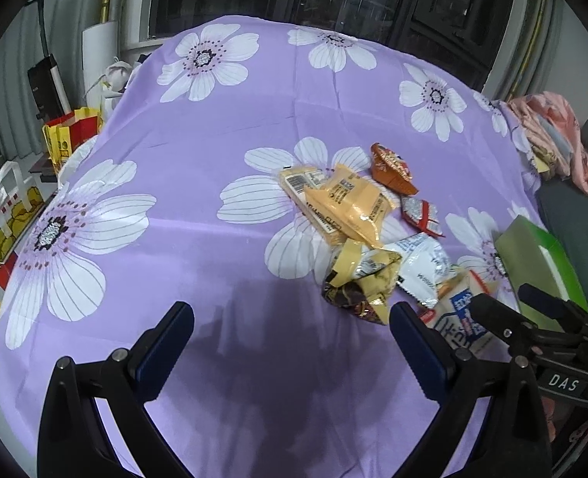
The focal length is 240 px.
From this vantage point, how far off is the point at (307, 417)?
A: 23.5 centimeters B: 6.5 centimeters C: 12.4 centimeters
C: 12.4 centimeters
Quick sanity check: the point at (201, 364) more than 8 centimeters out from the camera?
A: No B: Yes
B: Yes
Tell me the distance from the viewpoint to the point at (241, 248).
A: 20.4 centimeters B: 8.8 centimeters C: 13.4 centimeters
A: 20.4 centimeters
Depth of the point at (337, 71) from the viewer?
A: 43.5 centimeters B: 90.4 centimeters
A: 43.5 centimeters
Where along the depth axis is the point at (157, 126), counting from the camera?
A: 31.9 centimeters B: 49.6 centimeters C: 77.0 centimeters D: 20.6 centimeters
A: 31.9 centimeters
